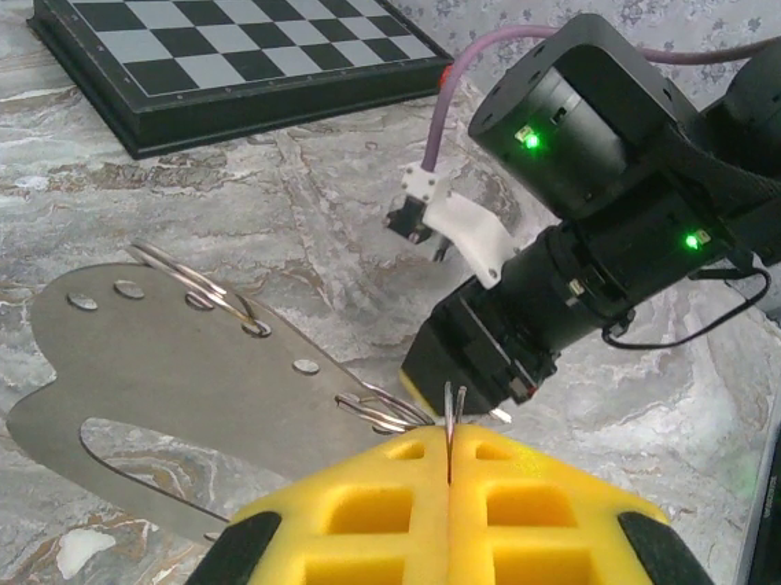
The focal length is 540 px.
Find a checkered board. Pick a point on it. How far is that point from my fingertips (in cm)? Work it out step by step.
Where the fingertips would meet: pixel (446, 459), depth ≈ 9.3 cm
Checkered board: pixel (168, 41), depth ≈ 43.3 cm
Forward = object depth − fingertip depth = 43.3 − 9.3 = 34.0 cm
Right of the fingertips ≈ -22.1 cm
Down from the fingertips ≈ -20.9 cm
Straight-line distance = √(forward² + right² + down²) = √(34.0² + (-22.1)² + (-20.9)²) = 45.6 cm
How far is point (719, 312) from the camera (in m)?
0.563
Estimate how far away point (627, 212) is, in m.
0.238
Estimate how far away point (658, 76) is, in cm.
22.5
